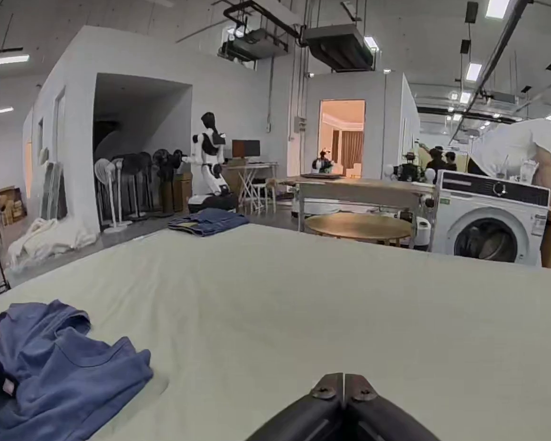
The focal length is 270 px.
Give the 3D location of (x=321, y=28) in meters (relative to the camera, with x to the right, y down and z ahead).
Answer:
(0.639, -3.771, 4.429)

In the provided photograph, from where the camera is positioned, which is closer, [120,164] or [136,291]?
[136,291]

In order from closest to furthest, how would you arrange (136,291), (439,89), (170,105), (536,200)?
(136,291)
(536,200)
(170,105)
(439,89)

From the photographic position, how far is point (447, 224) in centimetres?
112.1

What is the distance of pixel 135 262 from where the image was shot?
730 mm

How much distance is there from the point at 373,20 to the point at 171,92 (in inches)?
214.79

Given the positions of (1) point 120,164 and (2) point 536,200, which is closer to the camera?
(2) point 536,200

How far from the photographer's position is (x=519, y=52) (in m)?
4.722

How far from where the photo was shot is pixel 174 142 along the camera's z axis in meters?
5.078

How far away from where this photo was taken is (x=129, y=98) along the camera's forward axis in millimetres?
4749

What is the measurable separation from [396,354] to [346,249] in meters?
0.514

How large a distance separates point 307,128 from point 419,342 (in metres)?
6.628

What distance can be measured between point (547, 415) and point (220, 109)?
589.5 centimetres

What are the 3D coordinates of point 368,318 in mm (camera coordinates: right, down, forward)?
(158, 170, 426)

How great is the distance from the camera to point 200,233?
967 mm

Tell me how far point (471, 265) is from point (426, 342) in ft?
1.519

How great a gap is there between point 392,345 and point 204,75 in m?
5.626

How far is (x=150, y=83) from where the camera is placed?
4.208m

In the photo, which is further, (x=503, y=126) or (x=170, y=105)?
(x=170, y=105)

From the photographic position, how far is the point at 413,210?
1.395 meters

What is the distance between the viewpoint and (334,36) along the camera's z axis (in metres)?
4.326

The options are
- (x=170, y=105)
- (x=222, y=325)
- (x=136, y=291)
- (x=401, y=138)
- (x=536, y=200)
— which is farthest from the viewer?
(x=401, y=138)

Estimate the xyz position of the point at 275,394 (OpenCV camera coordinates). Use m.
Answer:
(-0.009, 0.204, 0.278)
